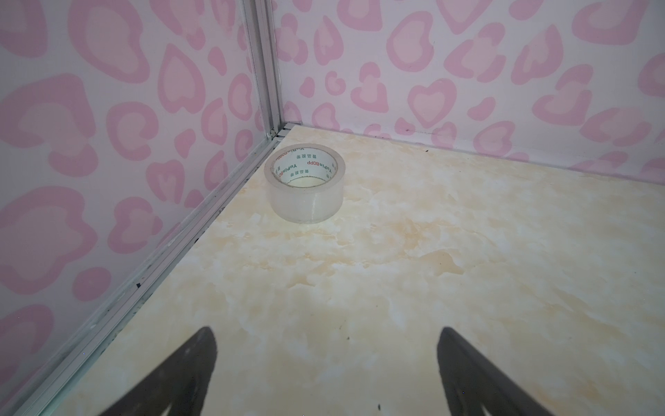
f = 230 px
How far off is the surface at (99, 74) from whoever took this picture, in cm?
The depth is 21.9 cm.
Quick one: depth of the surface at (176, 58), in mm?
Depth: 285 mm.
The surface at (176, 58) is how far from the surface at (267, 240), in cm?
Looks like 23.7 cm.
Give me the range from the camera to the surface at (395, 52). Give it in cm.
36.4 cm from the camera.
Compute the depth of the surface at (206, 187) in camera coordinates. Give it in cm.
Estimated at 37.7 cm.
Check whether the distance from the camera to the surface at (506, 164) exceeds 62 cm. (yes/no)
No
